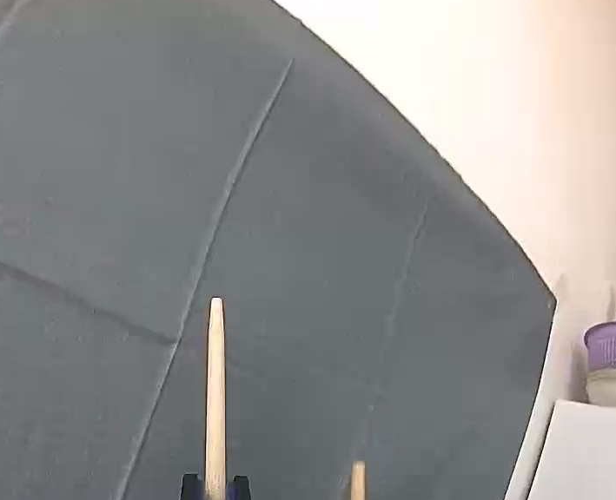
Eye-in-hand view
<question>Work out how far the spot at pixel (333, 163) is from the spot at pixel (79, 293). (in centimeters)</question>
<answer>approx. 24.7 cm</answer>
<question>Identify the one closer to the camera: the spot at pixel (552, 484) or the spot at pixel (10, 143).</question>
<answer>the spot at pixel (10, 143)</answer>
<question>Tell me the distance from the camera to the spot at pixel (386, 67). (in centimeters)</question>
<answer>approx. 53.0 cm</answer>
